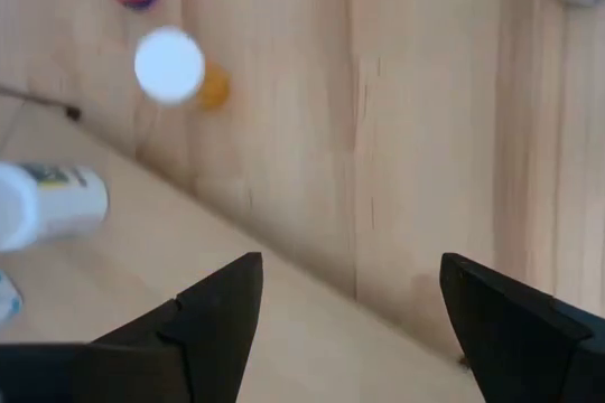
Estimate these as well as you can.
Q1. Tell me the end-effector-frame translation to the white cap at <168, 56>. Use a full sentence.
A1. Getting the fingertips onto the white cap at <168, 56> requires moving 10.9 centimetres left, 6.3 centimetres up and 15.5 centimetres forward.

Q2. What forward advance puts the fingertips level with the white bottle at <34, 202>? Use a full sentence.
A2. The axial distance from the jaws to the white bottle at <34, 202> is 9.1 centimetres.

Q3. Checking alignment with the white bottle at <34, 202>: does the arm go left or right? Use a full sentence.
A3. Measured against the claw, the white bottle at <34, 202> lies left.

